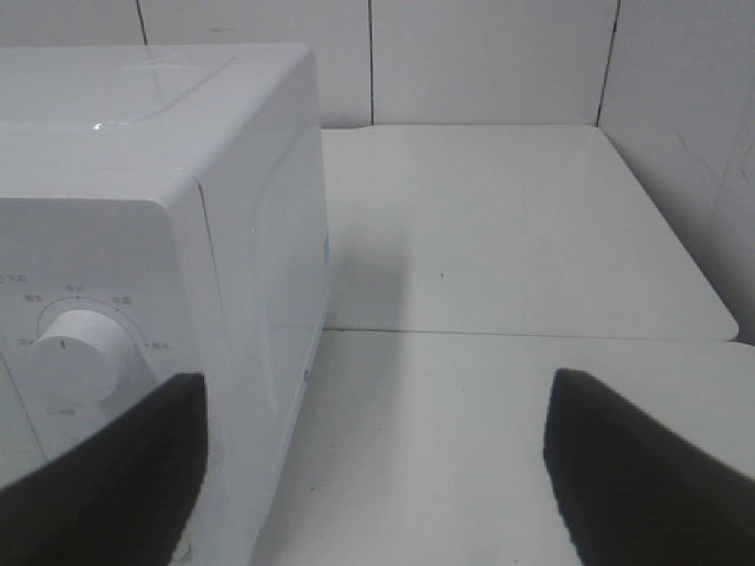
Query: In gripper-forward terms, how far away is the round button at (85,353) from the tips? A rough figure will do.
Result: About 11 cm
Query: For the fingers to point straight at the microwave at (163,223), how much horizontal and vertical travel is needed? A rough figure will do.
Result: 8 cm to the left and 0 cm up
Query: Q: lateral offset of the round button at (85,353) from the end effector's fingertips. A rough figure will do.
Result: 12 cm to the left
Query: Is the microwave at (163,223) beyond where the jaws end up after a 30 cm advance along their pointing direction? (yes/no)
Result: No
